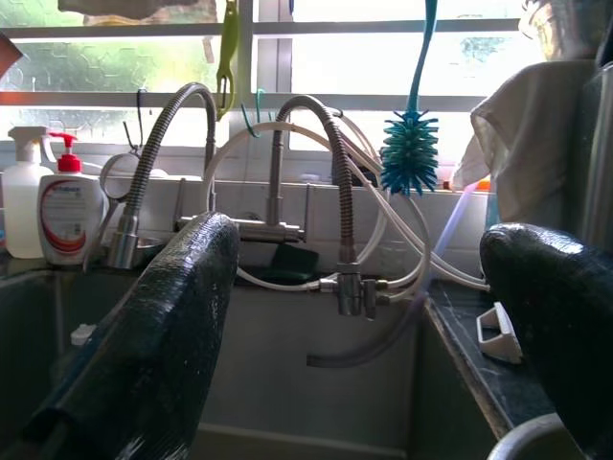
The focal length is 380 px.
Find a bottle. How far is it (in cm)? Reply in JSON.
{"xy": [71, 195], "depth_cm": 55.3}
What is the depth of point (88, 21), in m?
0.635
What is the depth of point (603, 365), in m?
0.064
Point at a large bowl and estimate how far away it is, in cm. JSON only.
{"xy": [569, 28], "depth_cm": 40.3}
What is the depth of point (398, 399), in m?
0.515
